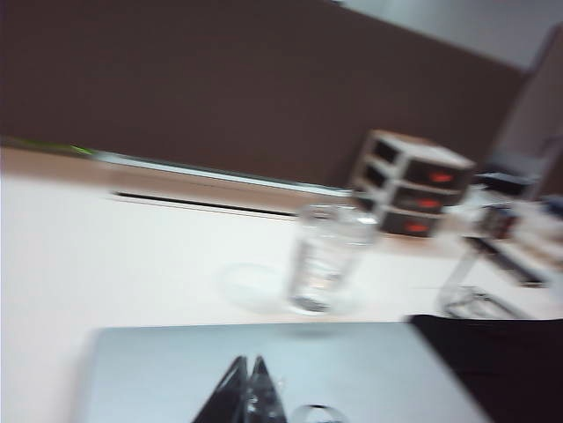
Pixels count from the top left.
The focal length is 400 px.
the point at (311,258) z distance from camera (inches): 16.4
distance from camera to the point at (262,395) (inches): 3.3
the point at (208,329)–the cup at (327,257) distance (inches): 5.4
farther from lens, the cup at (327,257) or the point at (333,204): point at (333,204)
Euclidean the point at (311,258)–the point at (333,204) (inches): 16.1
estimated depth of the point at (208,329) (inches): 13.7
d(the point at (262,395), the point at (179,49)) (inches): 25.3
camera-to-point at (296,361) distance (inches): 13.5
